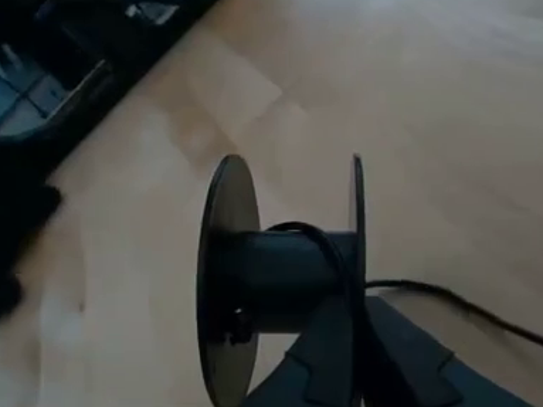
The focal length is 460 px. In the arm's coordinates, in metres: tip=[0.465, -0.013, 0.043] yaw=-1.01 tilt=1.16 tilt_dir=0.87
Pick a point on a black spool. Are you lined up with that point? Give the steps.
Black spool: at (280, 274)
Where the gripper would land if it went straight down: (429, 372)
Offset right in the picture ≈ -0.013 m
Offset up in the picture ≈ 0.008 m
Picture right, in the arm's axes = (cos(yaw), sin(yaw)) = (cos(-1.01), sin(-1.01)) = (0.532, -0.847)
Picture up, in the arm's axes = (-sin(yaw), cos(yaw)) = (0.847, 0.532)
Move = offset right × picture right + offset up × picture up = -0.013 × (0.532, -0.847) + 0.008 × (0.847, 0.532) = (0.000, 0.015) m
Target = tip + move = (0.465, -0.013) + (0.000, 0.015) = (0.465, 0.002) m
Length of the move = √(0.000² + 0.015²) = 0.015 m
Lined up (within 0.02 m)? 0.015 < 0.02, so yes
